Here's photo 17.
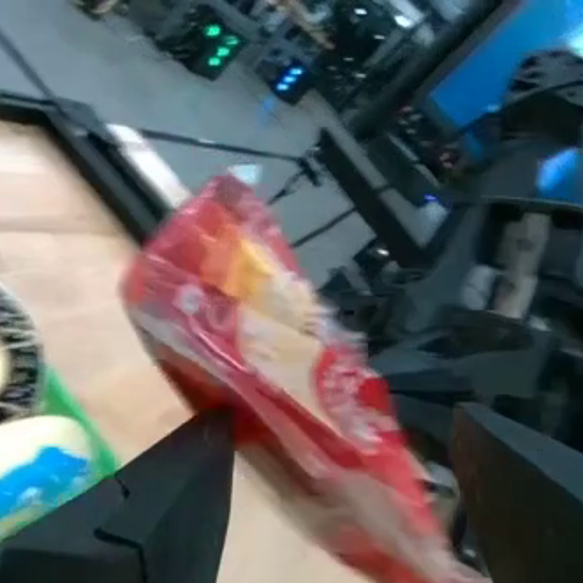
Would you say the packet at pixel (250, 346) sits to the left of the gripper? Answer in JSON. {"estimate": true}
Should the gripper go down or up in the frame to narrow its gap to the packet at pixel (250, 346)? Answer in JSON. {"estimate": "up"}
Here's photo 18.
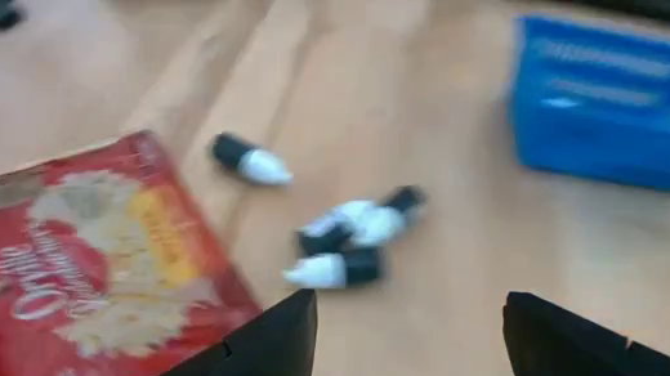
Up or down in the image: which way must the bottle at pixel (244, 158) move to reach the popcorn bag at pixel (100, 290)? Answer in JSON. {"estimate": "down"}
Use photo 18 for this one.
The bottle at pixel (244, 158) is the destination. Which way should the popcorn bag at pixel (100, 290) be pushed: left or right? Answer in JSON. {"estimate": "right"}
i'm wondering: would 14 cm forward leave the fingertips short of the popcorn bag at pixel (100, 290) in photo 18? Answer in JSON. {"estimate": false}
